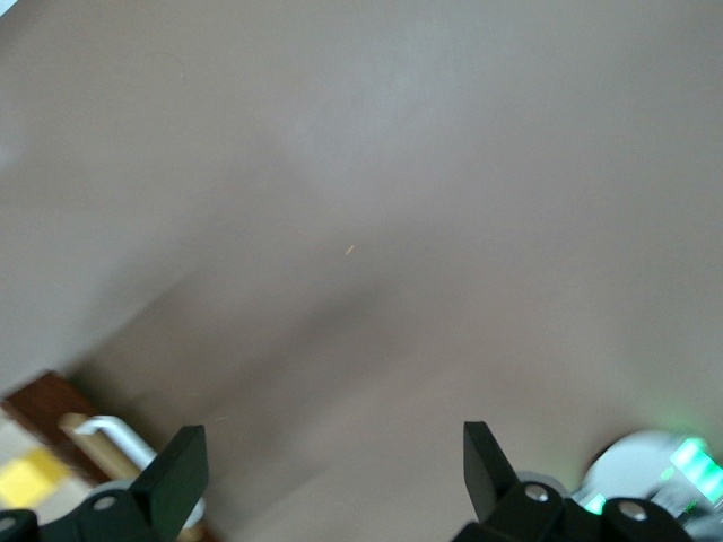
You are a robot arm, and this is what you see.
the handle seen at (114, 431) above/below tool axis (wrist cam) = 15.7 cm down
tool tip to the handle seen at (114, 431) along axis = 31.1 cm
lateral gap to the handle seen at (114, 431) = 26.8 cm to the left
